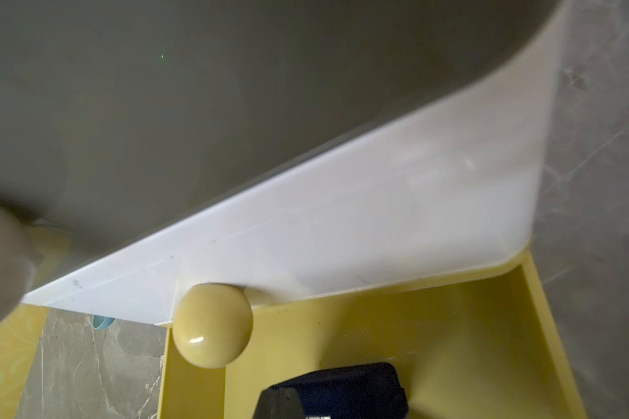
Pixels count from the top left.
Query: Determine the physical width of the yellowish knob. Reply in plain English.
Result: The real width of the yellowish knob is roughly 0.028 meters.
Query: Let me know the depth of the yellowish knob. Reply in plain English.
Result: The camera sees the yellowish knob at a depth of 0.096 meters.
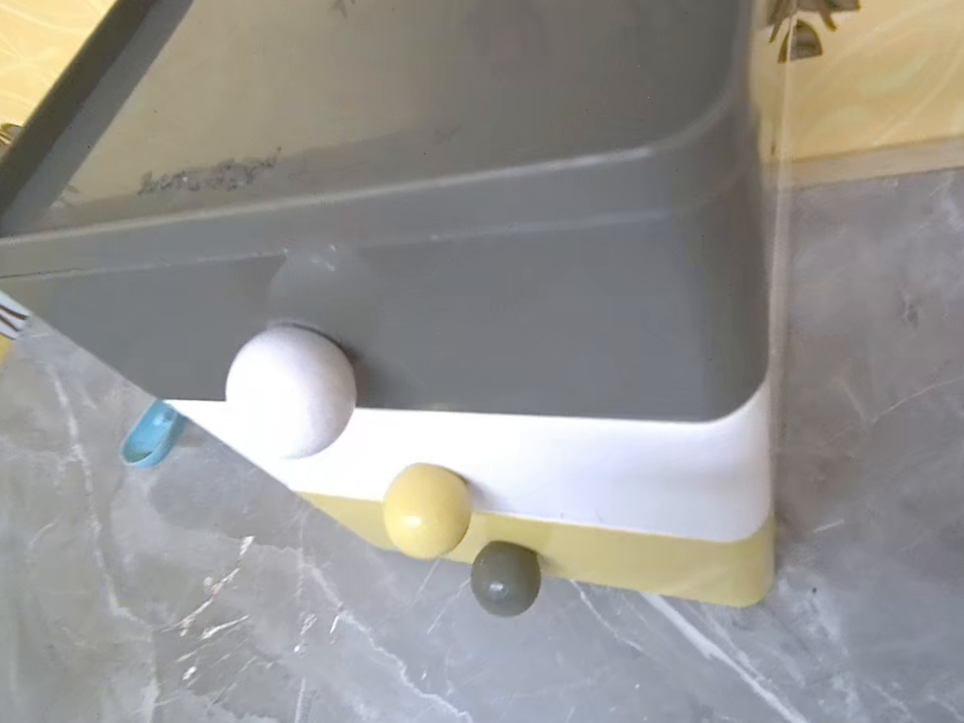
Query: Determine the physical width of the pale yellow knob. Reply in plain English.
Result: The real width of the pale yellow knob is roughly 0.028 meters.
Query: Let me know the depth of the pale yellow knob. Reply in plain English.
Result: The camera sees the pale yellow knob at a depth of 0.198 meters.
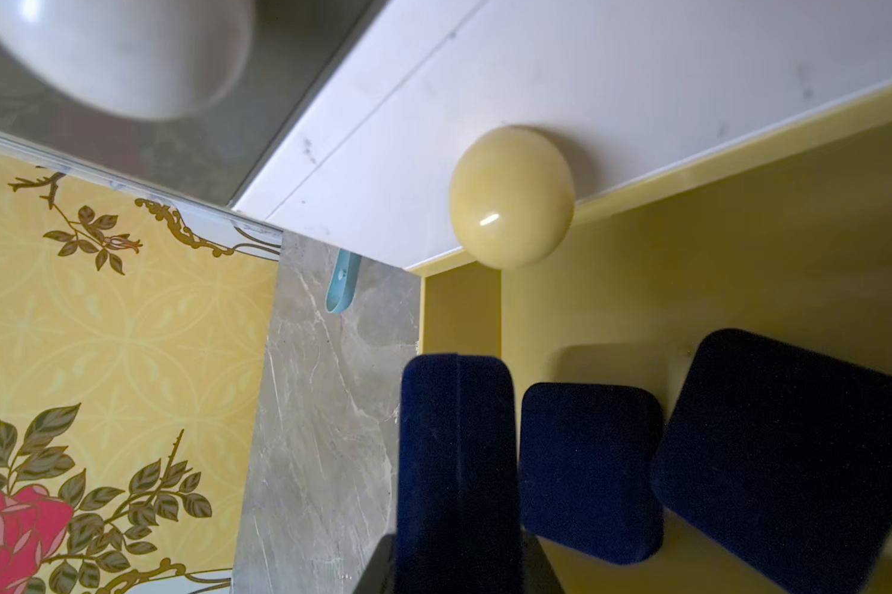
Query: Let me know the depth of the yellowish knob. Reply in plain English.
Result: The camera sees the yellowish knob at a depth of 0.083 meters.
